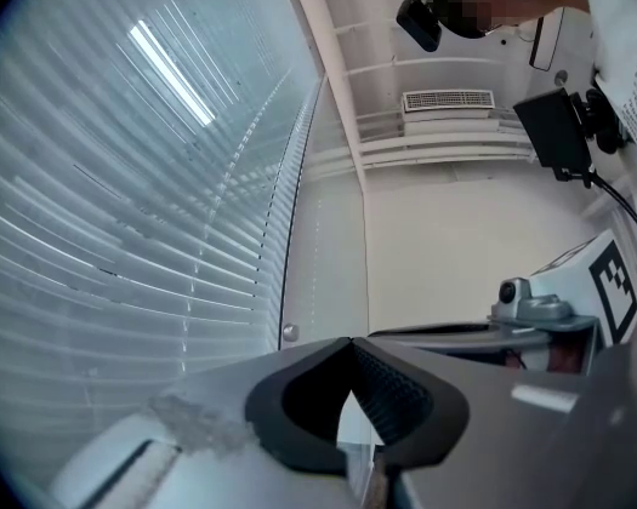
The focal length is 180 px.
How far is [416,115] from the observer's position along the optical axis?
1339 mm

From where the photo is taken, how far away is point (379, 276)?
5.568 feet

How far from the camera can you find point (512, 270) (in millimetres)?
1286

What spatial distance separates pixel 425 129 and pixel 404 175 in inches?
24.26

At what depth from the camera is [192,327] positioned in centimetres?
20.5

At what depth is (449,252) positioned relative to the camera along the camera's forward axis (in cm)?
155.8

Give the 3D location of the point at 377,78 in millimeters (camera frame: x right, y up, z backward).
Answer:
(541, 1769, -1296)

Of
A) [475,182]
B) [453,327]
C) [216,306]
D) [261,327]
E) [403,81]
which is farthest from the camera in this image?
[475,182]

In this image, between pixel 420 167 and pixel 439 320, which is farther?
pixel 420 167

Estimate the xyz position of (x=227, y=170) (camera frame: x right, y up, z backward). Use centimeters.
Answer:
(-15.3, 13.6, -27.4)

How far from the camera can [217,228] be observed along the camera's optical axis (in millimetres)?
257

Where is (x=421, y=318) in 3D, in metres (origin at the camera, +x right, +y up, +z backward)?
(0.925, -0.603, -1.480)

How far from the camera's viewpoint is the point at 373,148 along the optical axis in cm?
155.7

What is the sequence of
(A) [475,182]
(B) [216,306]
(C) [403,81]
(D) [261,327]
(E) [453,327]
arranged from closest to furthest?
(E) [453,327], (B) [216,306], (D) [261,327], (C) [403,81], (A) [475,182]

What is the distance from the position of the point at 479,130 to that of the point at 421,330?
97.39 inches

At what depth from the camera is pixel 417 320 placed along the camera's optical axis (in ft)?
4.866

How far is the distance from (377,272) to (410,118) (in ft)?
5.220

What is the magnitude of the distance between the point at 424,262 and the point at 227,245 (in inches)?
69.89

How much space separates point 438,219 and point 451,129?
39.98 inches

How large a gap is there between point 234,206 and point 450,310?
1860 mm

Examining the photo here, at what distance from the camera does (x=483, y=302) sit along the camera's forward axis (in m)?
1.325

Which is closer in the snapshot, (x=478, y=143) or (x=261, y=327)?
(x=261, y=327)
